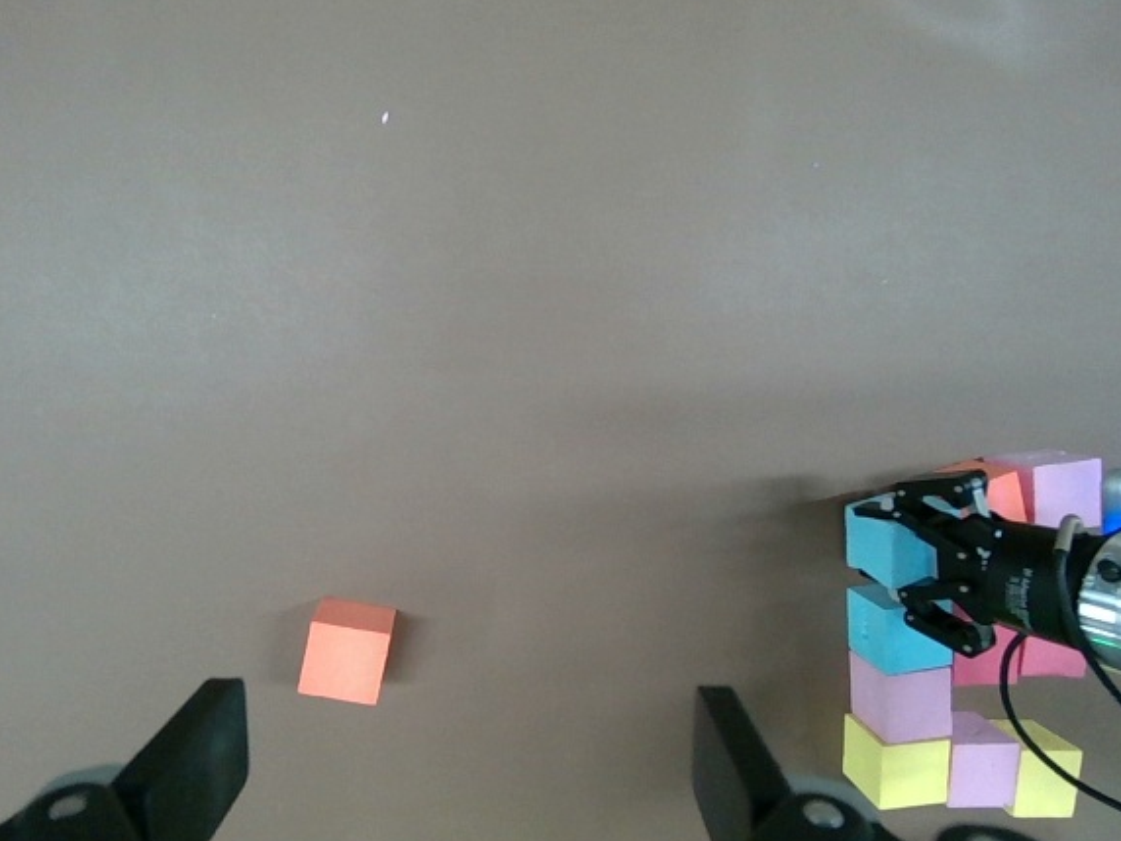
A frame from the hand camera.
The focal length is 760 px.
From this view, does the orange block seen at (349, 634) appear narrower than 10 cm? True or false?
True
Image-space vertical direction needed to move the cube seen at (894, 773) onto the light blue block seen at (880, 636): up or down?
up
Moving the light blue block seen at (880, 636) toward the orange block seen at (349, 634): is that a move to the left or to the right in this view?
left
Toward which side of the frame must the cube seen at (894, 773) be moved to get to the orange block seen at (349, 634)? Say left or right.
left
